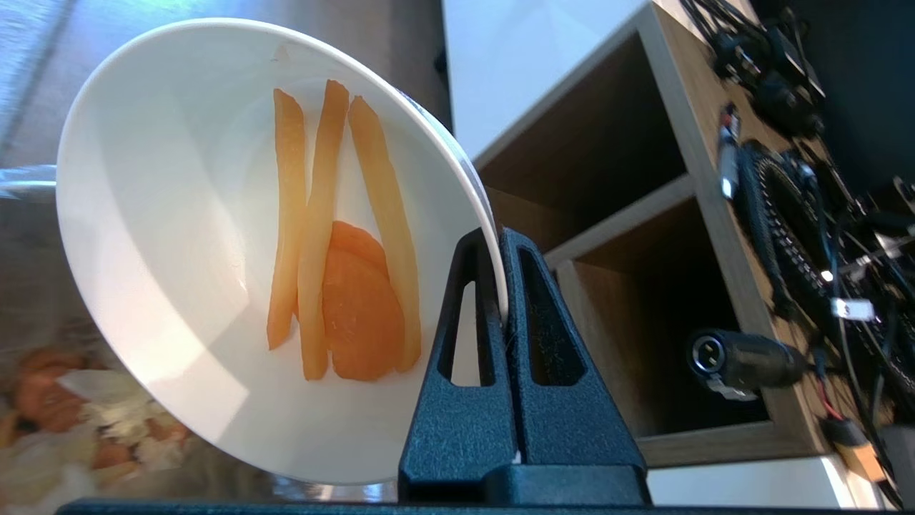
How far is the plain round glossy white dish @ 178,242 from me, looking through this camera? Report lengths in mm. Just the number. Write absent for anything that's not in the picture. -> 140
